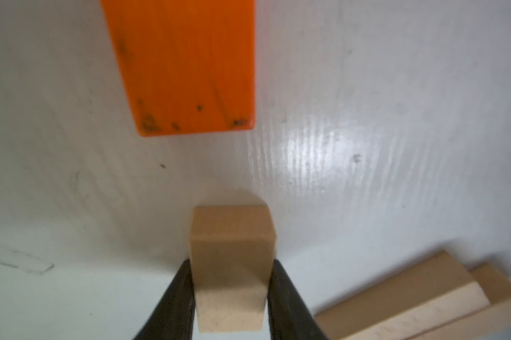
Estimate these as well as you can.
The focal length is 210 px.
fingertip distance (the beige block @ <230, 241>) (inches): 1.3
